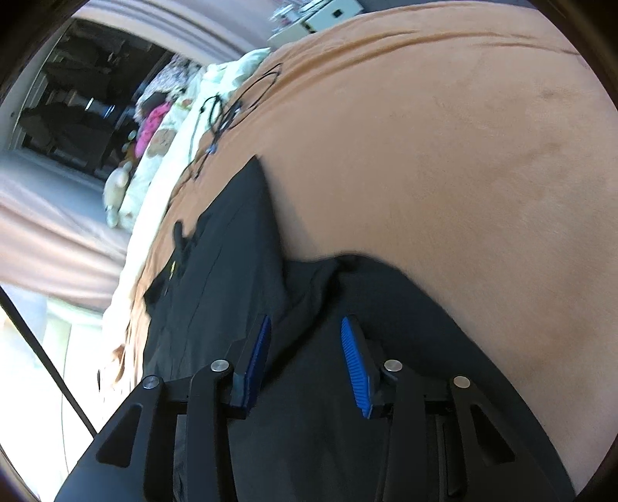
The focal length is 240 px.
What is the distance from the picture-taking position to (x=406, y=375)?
0.073m

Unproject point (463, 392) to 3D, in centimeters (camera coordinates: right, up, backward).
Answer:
(5.3, -4.5, -6.1)

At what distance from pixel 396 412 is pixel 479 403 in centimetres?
3.1

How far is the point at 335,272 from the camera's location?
16.0cm

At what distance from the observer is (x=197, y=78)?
101.6cm

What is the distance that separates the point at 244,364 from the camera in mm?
79

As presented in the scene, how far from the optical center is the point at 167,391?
6.6 centimetres

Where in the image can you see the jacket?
(240,278)

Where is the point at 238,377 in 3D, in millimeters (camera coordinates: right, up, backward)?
(-24, -40, -74)

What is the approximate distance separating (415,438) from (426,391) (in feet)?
0.073

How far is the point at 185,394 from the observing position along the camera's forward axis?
6.7 centimetres

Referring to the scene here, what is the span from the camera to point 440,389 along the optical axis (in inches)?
2.60

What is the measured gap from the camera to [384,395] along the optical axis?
6.8 centimetres

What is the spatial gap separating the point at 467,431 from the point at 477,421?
0.037 ft

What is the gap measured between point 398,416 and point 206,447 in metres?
0.053
